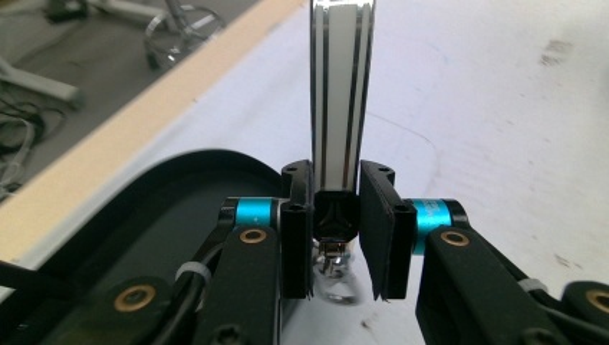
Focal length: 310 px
<question>How far does pixel (x=2, y=92) lie from the point of view of this shot (millimeters)?</question>
<answer>Roughly 1389 mm.</answer>
<question>Given the flat silver clip at (x=342, y=92) and pixel (x=211, y=89), return the one farther from the camera.</question>
<answer>Pixel (x=211, y=89).</answer>
<question>Say the depth of pixel (x=190, y=76). Use millimeters.</question>
<answer>Roughly 373 mm.</answer>
<question>Guess how far pixel (x=463, y=263) is from the lens. Use millimeters.</question>
<answer>Roughly 55 mm.</answer>
<question>Is the distance from the camera to pixel (x=107, y=78) smaller than the distance from the camera to pixel (x=48, y=283)?</question>
<answer>No.</answer>
<question>What is the Euclidean distance between pixel (x=279, y=122) and the flat silver clip at (x=342, y=92) (millimeters)?</question>
<answer>Roughly 221 mm.</answer>
